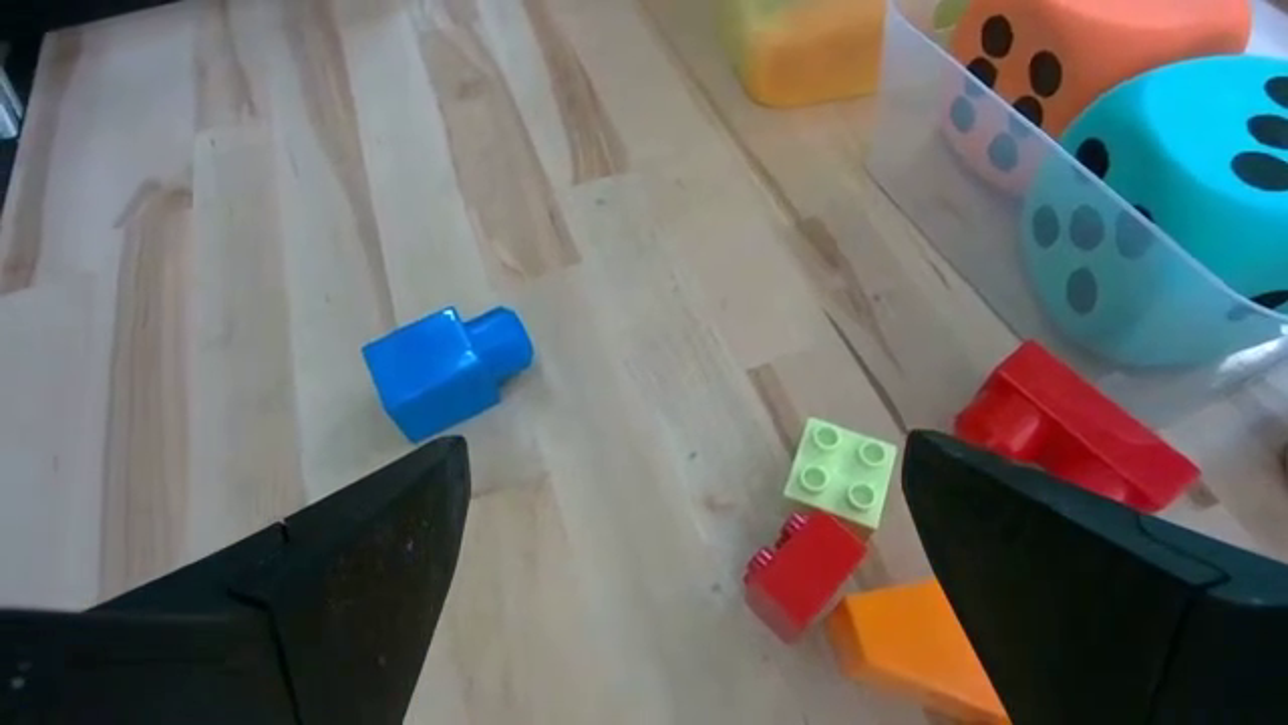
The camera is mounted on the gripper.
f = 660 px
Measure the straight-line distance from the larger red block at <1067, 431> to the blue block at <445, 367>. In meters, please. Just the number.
0.213

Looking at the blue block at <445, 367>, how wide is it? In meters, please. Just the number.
0.058

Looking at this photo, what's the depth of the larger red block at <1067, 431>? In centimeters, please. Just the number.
21.3

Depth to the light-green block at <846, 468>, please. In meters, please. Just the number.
0.221

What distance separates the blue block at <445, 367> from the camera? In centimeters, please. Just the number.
23.8

